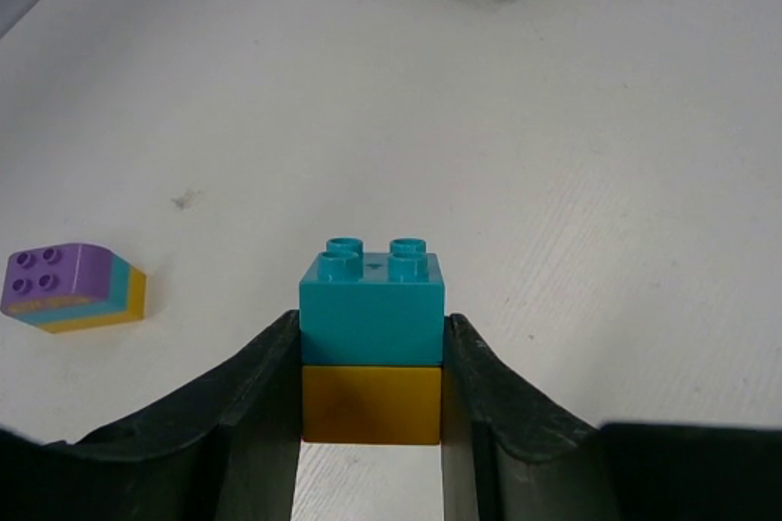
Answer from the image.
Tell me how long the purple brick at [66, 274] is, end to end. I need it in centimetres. roughly 5.8 centimeters
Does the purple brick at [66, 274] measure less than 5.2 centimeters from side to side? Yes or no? yes
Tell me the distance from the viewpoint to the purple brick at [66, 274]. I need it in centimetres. roughly 32.2 centimeters
